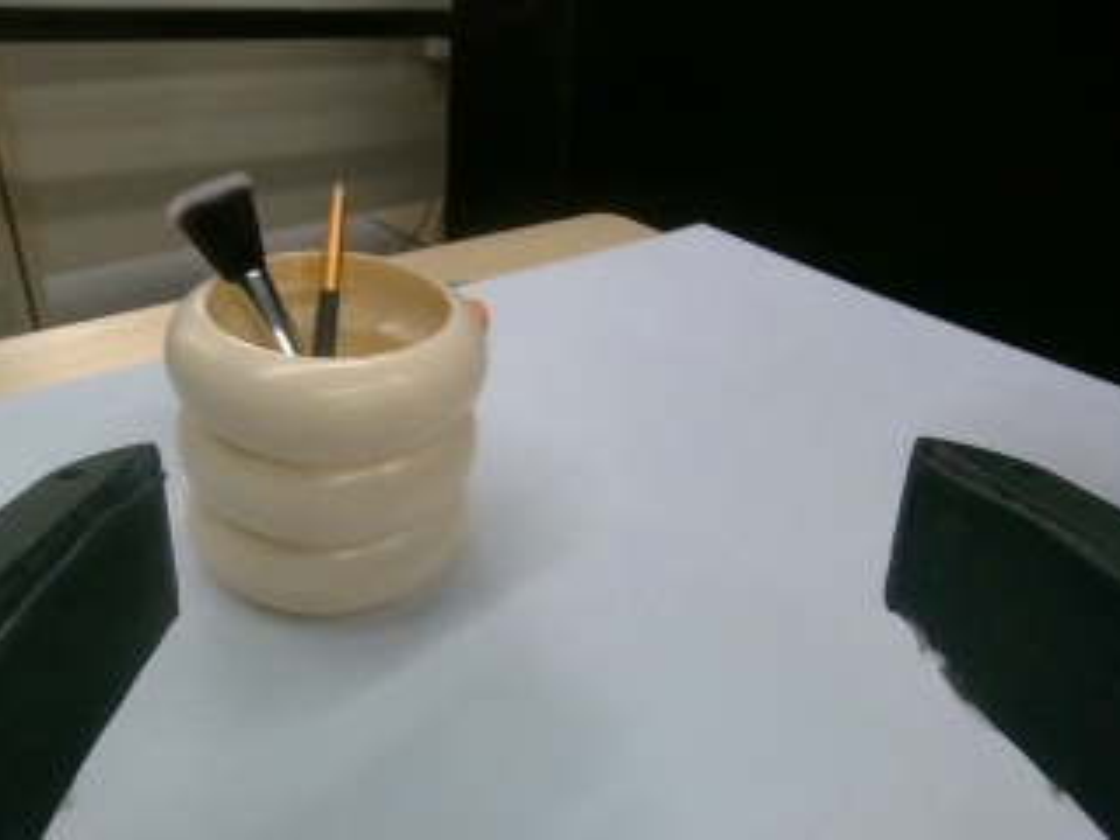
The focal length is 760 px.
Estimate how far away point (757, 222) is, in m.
1.14
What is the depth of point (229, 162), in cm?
154.0
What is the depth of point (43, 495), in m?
0.07
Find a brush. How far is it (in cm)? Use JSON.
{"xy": [211, 211], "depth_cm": 23.4}
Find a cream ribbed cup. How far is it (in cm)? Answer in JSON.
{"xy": [323, 442], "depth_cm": 21.5}
